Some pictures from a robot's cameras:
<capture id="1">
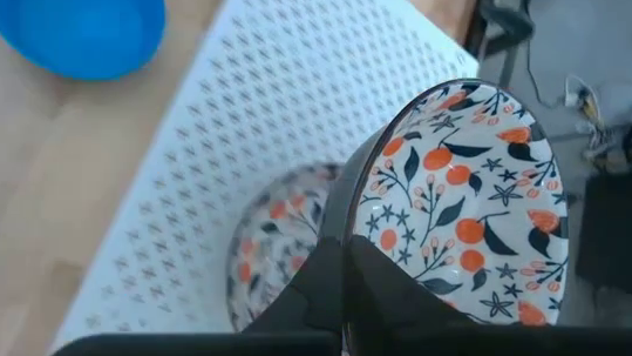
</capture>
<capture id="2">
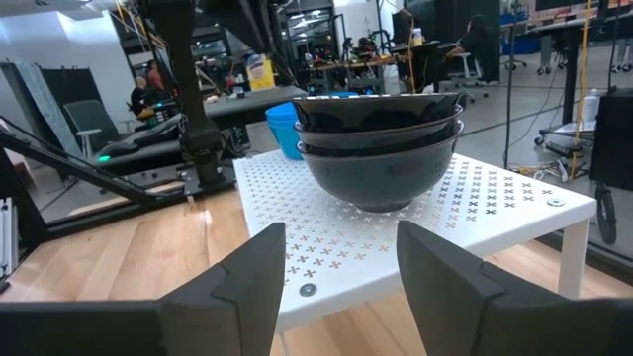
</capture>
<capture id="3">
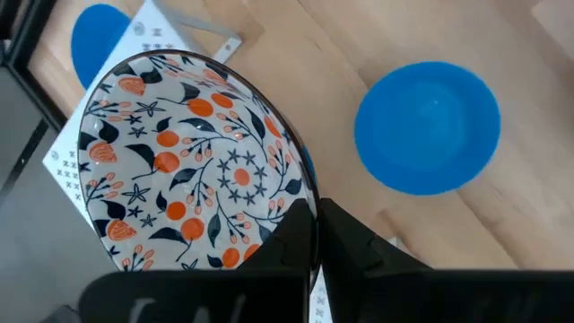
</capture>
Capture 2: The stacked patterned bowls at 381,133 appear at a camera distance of eighteen centimetres.
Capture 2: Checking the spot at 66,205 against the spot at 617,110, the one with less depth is the spot at 617,110.
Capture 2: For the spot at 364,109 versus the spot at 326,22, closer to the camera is the spot at 364,109.
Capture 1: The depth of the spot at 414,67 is thirty-two centimetres.
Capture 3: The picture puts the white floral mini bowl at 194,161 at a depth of sixteen centimetres.
